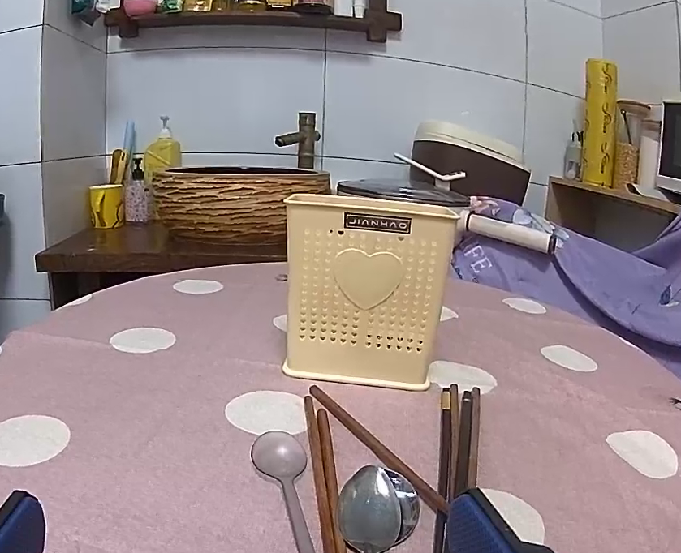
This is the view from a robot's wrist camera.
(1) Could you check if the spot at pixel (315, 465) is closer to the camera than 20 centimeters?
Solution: No
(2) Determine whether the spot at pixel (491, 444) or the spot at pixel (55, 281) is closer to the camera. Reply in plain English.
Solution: In the comparison between the spot at pixel (491, 444) and the spot at pixel (55, 281), the closer to the camera is the spot at pixel (491, 444).
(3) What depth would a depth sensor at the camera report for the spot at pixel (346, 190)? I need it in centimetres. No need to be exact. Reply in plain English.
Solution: The spot at pixel (346, 190) appears at a camera distance of 100 centimeters.
